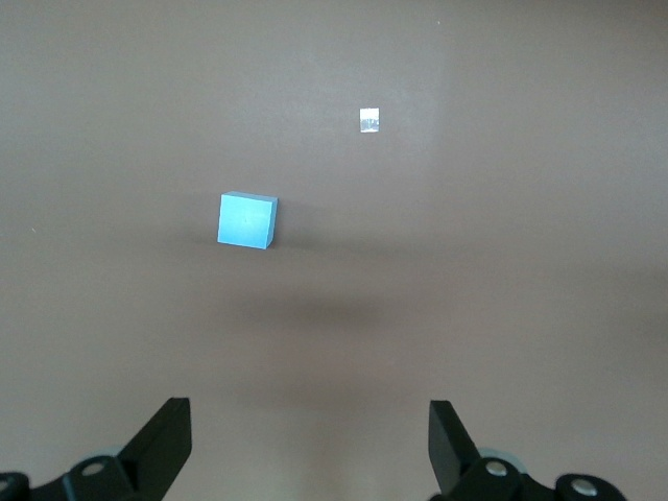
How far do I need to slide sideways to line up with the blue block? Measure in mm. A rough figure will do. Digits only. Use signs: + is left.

+102

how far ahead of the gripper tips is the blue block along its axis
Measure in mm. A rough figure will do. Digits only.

343

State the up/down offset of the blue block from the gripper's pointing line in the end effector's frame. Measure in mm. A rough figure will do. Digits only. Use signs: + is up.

+71

